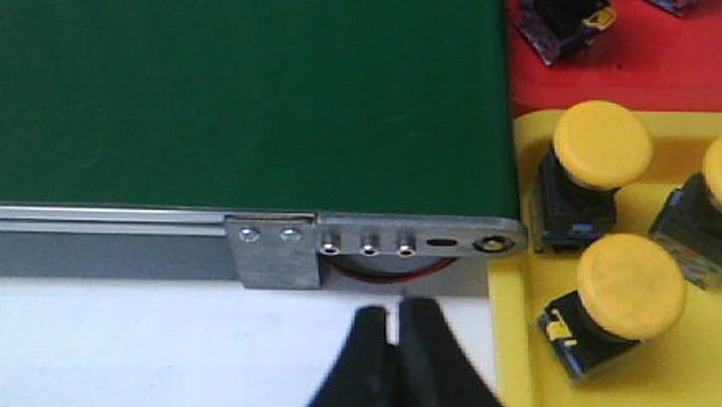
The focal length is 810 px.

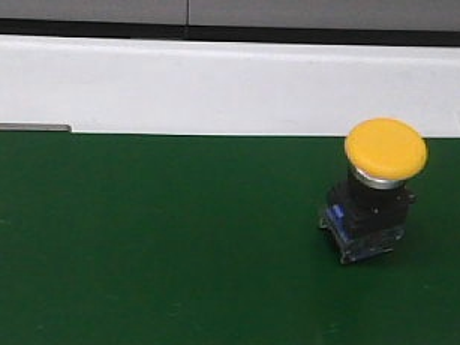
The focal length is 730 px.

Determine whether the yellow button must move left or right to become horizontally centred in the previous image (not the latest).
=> Left
